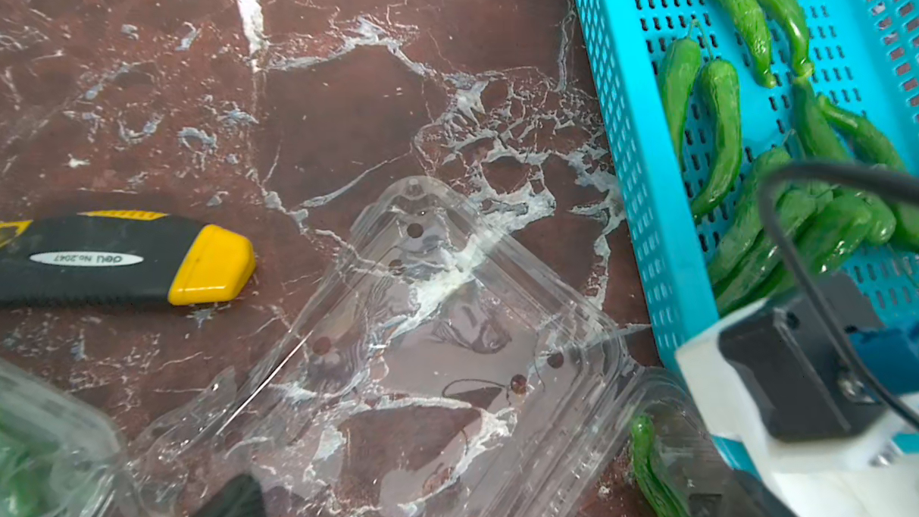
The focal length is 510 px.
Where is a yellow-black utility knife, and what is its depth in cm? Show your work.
Position in the image: (104, 255)
Opposite edges: (21, 221), (22, 305)
Size in the image = sqrt((22 - 21)^2 + (305 - 221)^2) = 84 px
Actual size ≈ 3.1 cm
Depth = focal length * actual size / size in the image = 510 * 3.1 / 84 = 18.8 cm
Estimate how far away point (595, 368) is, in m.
0.261
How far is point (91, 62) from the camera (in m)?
0.240
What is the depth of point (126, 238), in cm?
20.3
